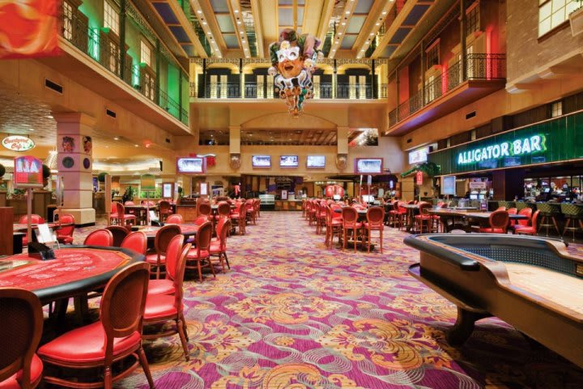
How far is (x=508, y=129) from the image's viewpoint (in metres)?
9.78

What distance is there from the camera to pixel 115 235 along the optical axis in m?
3.69

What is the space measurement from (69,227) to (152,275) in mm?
2240

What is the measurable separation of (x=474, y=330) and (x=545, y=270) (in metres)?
0.78

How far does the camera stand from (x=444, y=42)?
42.8 ft

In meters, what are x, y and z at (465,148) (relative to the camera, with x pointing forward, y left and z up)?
(11.75, -6.47, 1.70)

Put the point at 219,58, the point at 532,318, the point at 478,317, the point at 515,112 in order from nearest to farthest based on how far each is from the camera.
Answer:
the point at 532,318, the point at 478,317, the point at 515,112, the point at 219,58

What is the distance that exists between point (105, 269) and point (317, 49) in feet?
32.8

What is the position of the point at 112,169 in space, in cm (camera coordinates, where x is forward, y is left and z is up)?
(2334, 1327, 183)

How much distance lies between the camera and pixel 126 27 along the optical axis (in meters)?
12.6

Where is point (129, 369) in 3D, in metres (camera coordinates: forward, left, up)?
(1.70, 0.87, -0.94)

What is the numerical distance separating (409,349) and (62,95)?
10.1 meters

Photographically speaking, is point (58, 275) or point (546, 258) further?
point (546, 258)

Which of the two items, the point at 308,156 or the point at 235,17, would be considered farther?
the point at 308,156

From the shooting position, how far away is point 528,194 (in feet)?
37.7

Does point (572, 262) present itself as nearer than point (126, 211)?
Yes

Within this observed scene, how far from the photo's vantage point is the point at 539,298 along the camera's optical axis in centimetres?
131

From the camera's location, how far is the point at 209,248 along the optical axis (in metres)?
4.18

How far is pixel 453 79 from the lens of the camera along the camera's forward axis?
11773mm

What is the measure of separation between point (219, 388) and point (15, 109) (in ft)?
34.4

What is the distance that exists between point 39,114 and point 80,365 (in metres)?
10.8

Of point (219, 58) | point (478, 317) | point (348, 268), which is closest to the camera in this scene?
point (478, 317)

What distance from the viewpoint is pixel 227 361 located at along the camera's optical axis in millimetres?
2158
